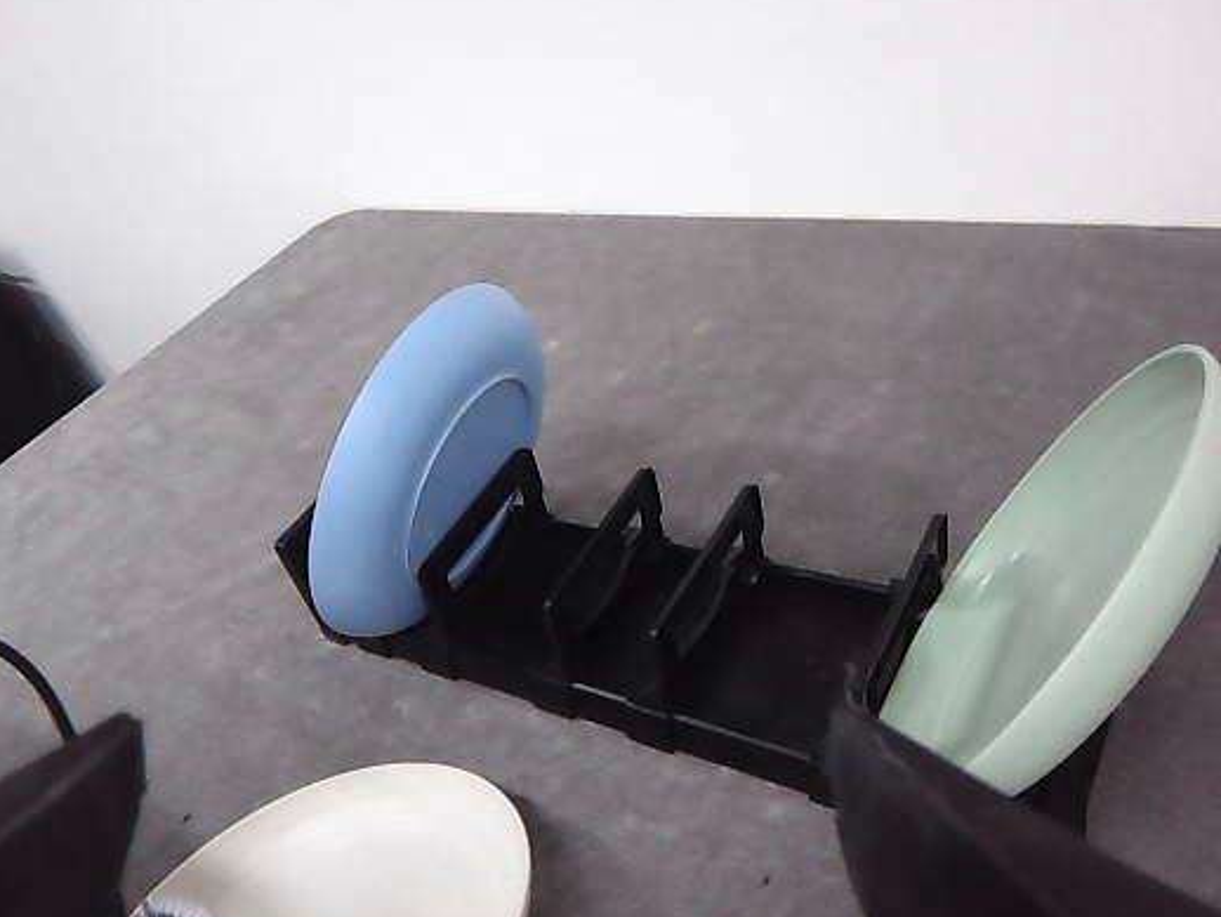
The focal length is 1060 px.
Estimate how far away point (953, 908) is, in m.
0.097
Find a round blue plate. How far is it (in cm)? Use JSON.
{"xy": [449, 404], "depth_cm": 49.2}
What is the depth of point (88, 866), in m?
0.108
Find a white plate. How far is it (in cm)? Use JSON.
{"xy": [368, 894], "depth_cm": 48.8}
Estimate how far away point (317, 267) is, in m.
1.055
